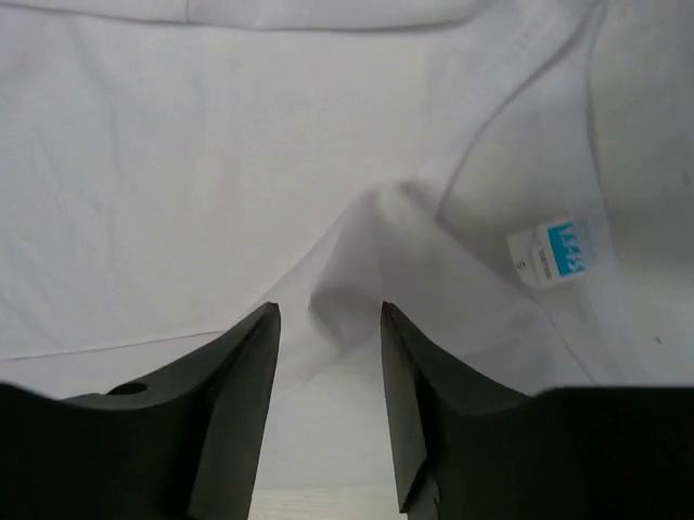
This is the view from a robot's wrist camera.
distance the collar tag at (553,252) and pixel (300,124)
12.2 cm
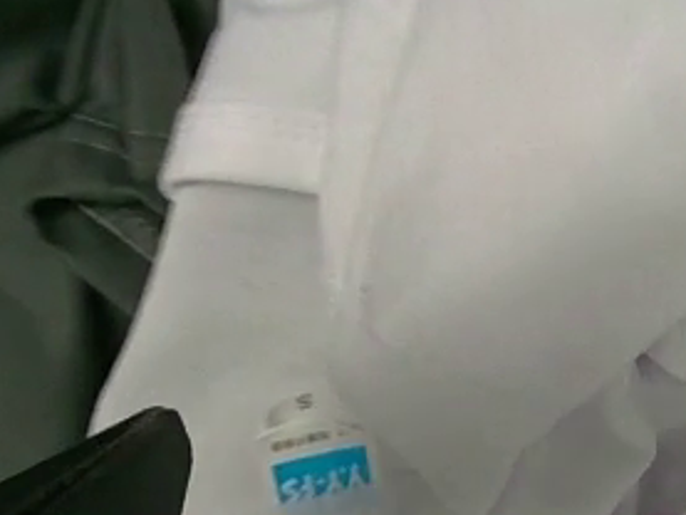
distance pixel (139,80) and pixel (236,77)
2.2 cm
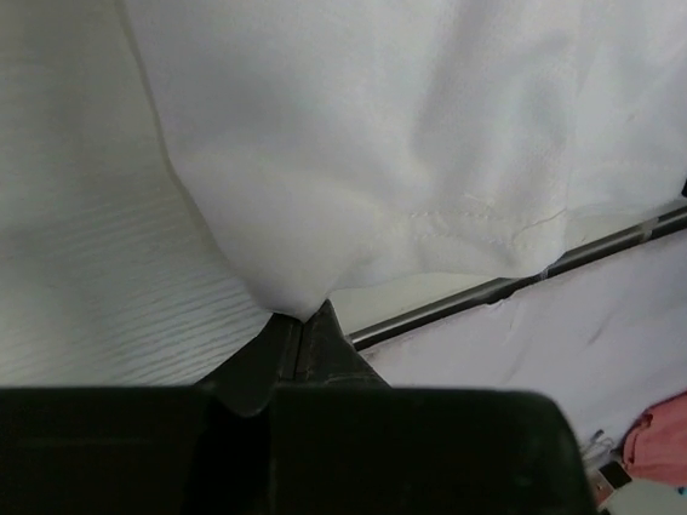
distance the metal strip at (444,308) and pixel (15,16)
16.1 cm
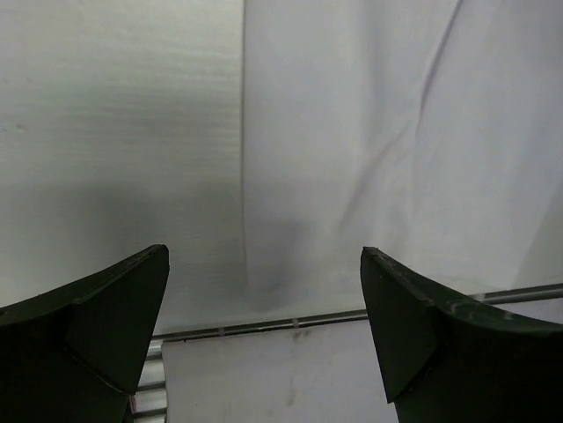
distance the white cloth at (377,140) and pixel (125,51)
13.3 cm
